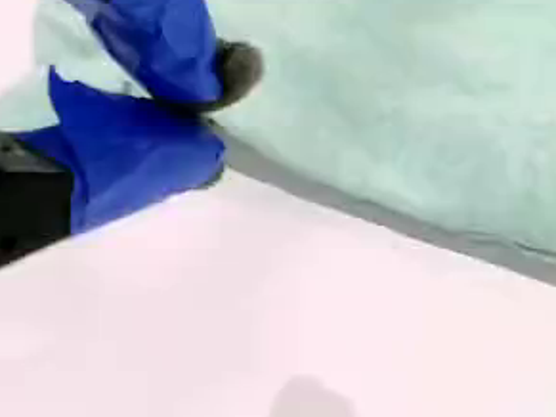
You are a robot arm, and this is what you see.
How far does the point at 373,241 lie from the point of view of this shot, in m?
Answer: roughly 0.157 m
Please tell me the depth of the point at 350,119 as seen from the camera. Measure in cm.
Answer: roughly 16.7 cm
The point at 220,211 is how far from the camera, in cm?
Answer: roughly 17.3 cm
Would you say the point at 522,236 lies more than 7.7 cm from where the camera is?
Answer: yes
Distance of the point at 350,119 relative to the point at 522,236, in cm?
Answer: roughly 4.5 cm
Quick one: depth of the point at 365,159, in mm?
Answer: roughly 163 mm
